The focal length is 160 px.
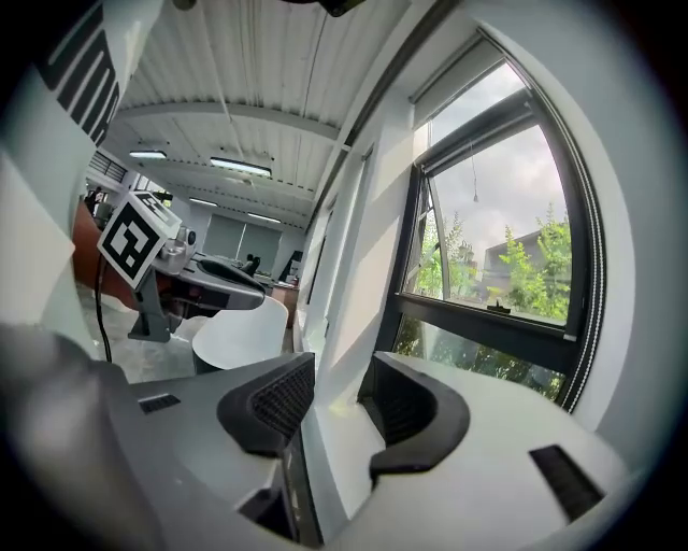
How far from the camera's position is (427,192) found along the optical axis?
84.0 centimetres

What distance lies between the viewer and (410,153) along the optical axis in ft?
2.72

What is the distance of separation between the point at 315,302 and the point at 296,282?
6.061 feet

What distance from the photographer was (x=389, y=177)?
0.78 meters

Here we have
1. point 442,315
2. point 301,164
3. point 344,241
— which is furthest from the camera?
point 301,164

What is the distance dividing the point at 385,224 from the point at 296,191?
3294 mm

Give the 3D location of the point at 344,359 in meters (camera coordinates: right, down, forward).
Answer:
(0.012, 0.423, 0.747)

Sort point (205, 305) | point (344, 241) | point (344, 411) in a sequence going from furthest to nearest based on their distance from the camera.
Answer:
1. point (344, 241)
2. point (344, 411)
3. point (205, 305)

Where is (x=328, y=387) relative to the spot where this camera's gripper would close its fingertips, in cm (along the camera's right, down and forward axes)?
(-6.2, 52.5, 62.1)

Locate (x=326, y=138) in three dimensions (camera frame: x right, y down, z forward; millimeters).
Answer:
(-188, -1617, 1622)

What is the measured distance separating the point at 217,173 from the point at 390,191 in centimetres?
419.8

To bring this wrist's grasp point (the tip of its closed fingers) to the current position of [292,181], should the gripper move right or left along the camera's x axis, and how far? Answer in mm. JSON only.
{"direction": "left", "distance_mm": 1026}

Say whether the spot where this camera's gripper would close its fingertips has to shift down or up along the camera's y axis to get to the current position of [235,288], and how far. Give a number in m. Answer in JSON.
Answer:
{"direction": "up", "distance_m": 0.038}

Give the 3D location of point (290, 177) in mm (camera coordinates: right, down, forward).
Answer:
(-1037, -1956, 2952)

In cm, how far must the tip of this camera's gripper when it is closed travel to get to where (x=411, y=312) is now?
67.0

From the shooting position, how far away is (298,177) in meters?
2.91

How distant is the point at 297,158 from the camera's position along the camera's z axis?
7.696 ft

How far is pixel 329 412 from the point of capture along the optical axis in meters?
0.71

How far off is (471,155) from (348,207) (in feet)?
4.09

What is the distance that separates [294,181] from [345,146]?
5.838ft

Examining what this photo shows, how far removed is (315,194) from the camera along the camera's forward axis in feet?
10.81

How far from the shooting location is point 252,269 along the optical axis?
416.0 centimetres

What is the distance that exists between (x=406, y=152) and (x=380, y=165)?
0.26 m

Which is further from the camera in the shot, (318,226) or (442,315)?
(318,226)

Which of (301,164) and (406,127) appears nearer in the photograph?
(406,127)

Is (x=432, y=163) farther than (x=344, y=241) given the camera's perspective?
No

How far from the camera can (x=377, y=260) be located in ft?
2.55
